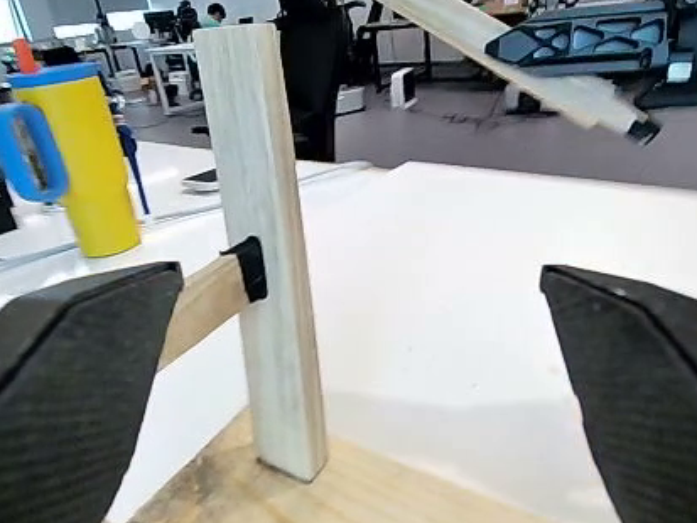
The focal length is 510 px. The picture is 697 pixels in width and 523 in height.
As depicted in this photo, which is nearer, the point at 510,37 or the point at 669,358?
the point at 669,358

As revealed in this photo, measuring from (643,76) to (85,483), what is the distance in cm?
26.4

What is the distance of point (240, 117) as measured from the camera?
204mm

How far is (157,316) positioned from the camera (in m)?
0.086

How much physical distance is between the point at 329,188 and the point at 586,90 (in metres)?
0.498

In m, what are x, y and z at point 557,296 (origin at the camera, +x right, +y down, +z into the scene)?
(0.036, 0.006, 0.087)

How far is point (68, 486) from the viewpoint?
64 mm

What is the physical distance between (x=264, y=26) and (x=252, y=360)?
0.488 feet

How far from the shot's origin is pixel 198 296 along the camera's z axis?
18.7 centimetres

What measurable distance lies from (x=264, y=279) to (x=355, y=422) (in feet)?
0.453

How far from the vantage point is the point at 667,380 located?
0.062 meters

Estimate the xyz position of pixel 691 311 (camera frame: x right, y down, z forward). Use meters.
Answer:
(0.044, 0.006, 0.066)

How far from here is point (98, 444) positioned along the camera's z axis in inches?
2.77

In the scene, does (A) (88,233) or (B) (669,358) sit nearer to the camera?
(B) (669,358)

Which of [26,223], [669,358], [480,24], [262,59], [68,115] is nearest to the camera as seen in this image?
[669,358]

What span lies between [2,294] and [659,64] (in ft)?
1.992

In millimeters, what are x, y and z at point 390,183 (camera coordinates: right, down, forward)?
(60, -111, 718)

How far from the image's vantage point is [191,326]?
7.05 inches

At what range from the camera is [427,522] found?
0.768ft

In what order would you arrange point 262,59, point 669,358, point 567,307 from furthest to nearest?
point 262,59
point 567,307
point 669,358

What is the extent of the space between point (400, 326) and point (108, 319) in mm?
344

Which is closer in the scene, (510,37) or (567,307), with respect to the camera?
(567,307)

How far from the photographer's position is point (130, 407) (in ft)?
0.259
